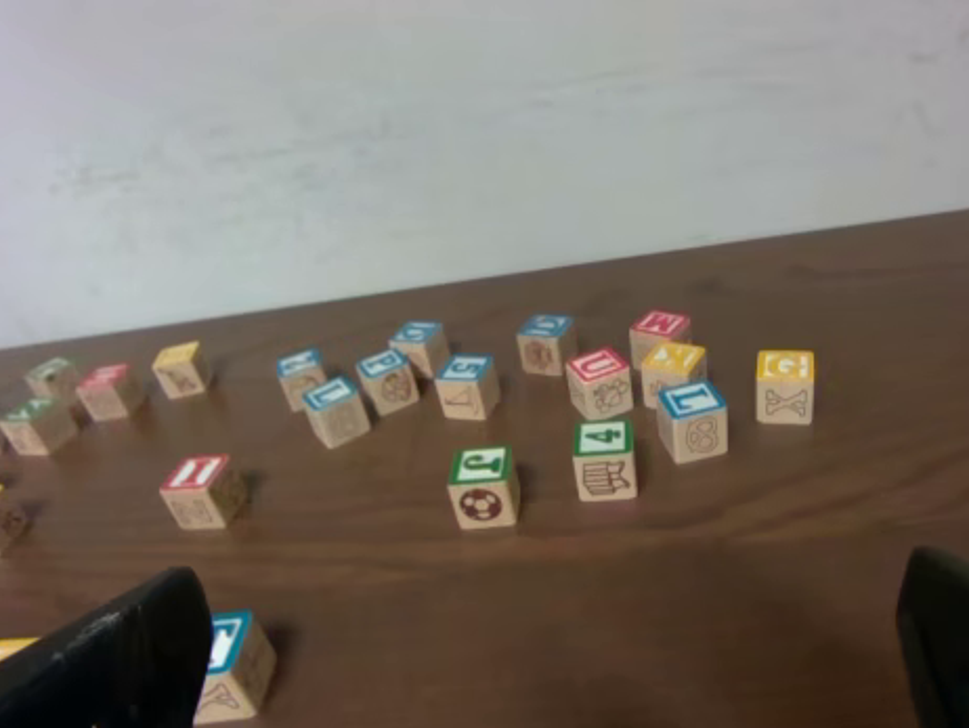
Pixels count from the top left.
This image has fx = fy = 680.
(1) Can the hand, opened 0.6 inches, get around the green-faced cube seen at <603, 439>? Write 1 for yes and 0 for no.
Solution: 0
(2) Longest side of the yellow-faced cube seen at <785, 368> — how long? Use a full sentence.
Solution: The true length of the yellow-faced cube seen at <785, 368>, not its pixel size, is 1.6 inches.
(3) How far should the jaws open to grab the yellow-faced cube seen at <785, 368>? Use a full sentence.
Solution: Side to side, the width of the yellow-faced cube seen at <785, 368> is about 1.1 inches.
